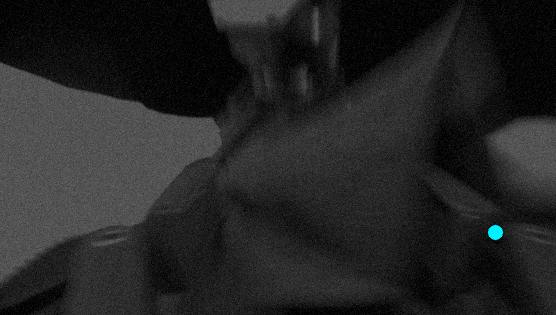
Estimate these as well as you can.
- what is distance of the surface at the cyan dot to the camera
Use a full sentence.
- The z-distance from the camera to the surface at the cyan dot is 2.8 inches.
